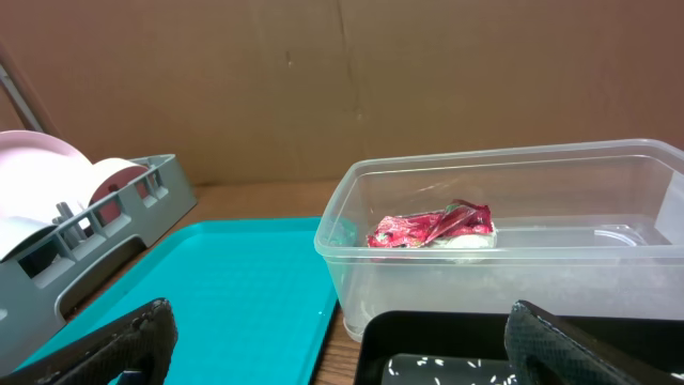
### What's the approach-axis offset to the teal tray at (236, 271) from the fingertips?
0.292m

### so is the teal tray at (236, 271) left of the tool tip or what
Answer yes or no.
yes

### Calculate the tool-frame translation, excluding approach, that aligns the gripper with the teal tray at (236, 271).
left by 0.134m, down by 0.209m

